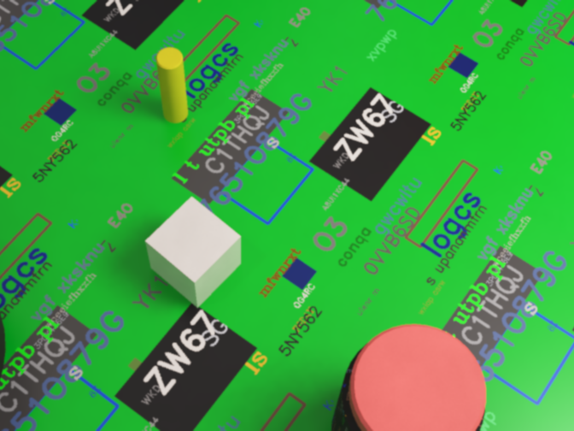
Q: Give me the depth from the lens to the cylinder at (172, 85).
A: The estimated depth of the cylinder at (172, 85) from the camera is 719 mm.
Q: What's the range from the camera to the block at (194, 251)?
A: In this image, the depth of the block at (194, 251) is roughly 668 mm.
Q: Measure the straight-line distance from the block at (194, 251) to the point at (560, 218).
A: The point at (560, 218) lies at a distance from the block at (194, 251) of about 276 mm.
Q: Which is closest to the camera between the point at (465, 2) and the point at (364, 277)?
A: Of the two, the point at (465, 2) and the point at (364, 277), the one nearest the camera is the point at (364, 277).
